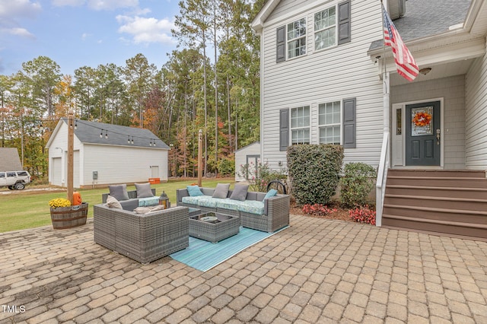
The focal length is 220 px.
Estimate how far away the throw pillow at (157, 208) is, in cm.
375.9
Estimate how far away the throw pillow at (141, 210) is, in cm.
360.6
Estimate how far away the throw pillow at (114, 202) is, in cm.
370.9
